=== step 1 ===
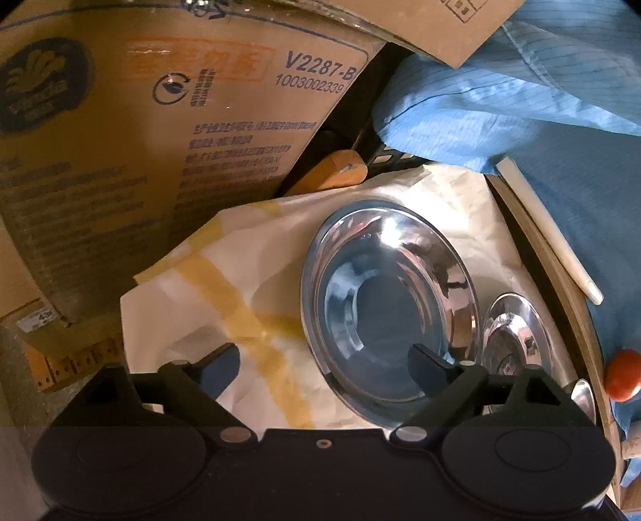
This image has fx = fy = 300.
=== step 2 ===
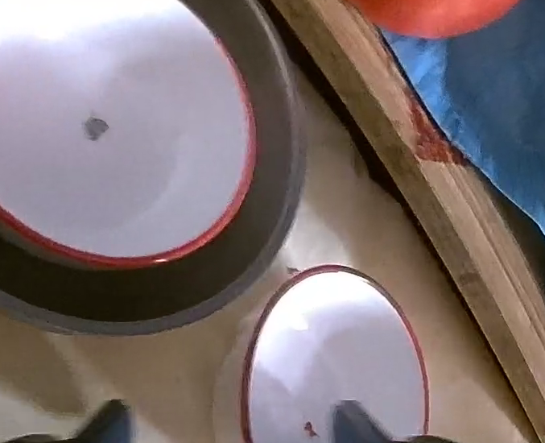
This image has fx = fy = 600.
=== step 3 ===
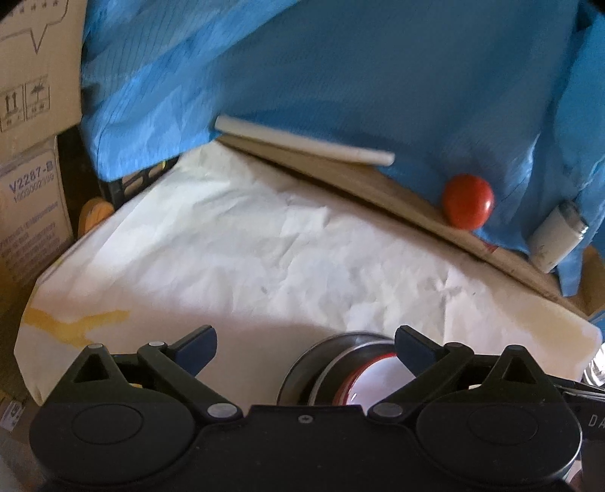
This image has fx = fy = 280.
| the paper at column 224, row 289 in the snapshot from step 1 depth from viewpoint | 16.1 centimeters |
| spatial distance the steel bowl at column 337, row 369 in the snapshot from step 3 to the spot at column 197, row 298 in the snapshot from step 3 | 15.0 centimeters |
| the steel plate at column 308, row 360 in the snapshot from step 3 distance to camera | 22.4 centimeters |
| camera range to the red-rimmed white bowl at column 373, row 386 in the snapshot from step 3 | 18.0 centimeters |
